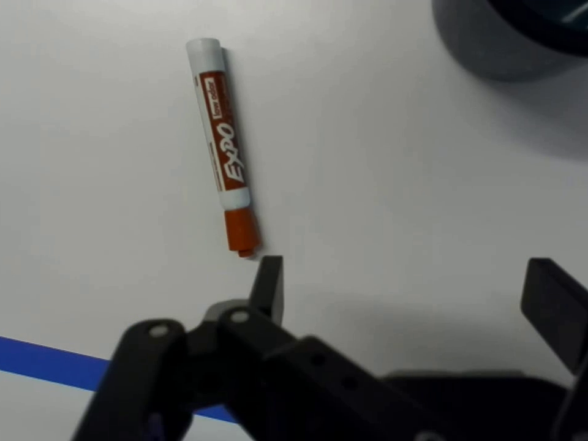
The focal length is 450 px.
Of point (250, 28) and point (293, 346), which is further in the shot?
point (250, 28)

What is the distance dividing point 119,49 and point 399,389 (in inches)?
9.79

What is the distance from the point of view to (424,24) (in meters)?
0.237

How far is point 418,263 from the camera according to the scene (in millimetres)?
256

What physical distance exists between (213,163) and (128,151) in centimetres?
5.8

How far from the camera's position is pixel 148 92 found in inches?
10.42

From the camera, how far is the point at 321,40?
0.246 metres

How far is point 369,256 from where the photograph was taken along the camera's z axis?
260mm

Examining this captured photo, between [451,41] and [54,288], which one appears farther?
[54,288]

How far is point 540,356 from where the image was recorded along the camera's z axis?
0.833 feet

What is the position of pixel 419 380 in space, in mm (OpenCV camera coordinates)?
(26, 33, 92)

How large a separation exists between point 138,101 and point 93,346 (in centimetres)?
15.7

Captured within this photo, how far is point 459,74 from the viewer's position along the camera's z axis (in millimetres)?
238

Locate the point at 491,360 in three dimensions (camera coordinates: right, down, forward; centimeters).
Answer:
(11.6, 8.2, 25.8)

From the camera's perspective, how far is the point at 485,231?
0.248m

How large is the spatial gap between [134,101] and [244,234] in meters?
0.101

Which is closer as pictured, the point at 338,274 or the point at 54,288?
the point at 338,274
